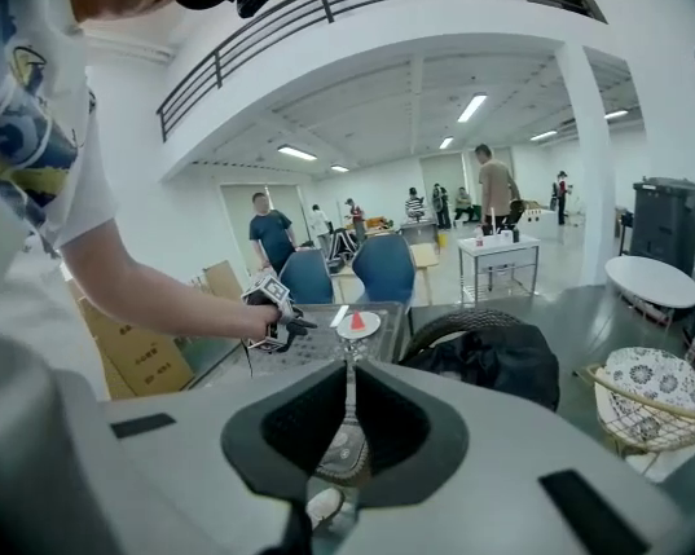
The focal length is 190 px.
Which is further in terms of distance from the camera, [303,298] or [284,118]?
[284,118]

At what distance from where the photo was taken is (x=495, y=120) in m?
2.815

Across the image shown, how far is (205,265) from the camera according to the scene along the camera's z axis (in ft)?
10.330

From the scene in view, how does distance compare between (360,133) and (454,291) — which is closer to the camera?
(454,291)

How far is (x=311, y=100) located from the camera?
1.978 metres

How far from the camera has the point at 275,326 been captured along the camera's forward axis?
0.418m

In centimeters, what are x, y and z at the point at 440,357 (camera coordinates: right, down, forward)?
(31.2, 27.5, 59.8)

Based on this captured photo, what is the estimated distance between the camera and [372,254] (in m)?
1.291

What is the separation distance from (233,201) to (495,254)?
470.3cm

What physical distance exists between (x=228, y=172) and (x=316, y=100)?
2665 millimetres

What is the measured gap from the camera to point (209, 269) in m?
3.076

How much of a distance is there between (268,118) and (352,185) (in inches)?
142.07

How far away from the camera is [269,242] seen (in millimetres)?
2423

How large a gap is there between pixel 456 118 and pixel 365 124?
1908mm

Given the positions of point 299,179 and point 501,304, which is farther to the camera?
point 299,179

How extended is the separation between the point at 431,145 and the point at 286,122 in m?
3.928

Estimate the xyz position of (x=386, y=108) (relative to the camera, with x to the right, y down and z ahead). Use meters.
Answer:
(0.612, -2.728, 2.470)

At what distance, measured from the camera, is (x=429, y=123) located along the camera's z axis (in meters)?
3.192

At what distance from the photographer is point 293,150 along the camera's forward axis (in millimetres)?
2943

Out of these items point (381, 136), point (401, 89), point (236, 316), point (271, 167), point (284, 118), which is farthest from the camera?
point (271, 167)

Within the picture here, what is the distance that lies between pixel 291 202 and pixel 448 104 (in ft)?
15.552

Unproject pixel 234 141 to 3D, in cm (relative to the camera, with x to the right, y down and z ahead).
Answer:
(-187.6, -220.4, 253.6)

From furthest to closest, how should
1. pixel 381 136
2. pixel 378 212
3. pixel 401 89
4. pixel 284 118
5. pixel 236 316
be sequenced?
pixel 378 212 > pixel 381 136 > pixel 284 118 > pixel 401 89 > pixel 236 316
